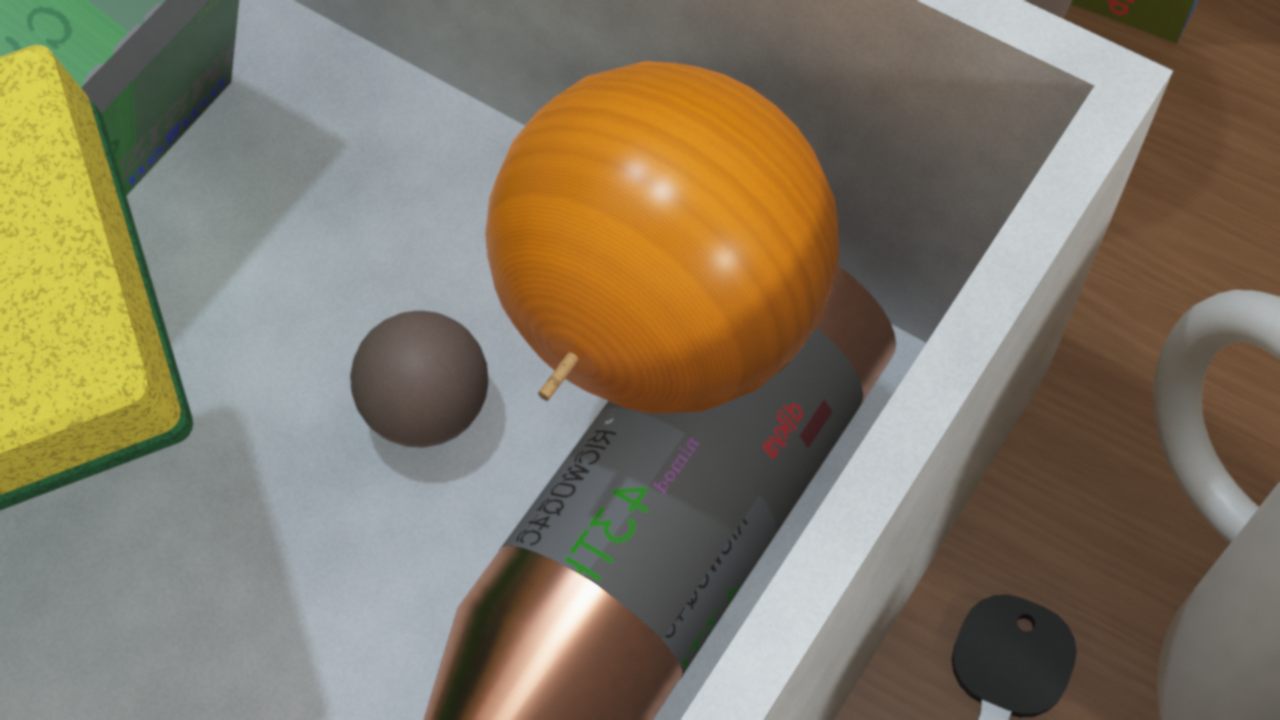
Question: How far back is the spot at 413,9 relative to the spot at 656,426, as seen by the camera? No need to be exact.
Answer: 8 cm

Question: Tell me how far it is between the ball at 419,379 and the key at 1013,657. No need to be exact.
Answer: 14 cm

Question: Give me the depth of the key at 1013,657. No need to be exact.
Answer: 37 cm

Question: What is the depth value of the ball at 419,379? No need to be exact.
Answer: 37 cm

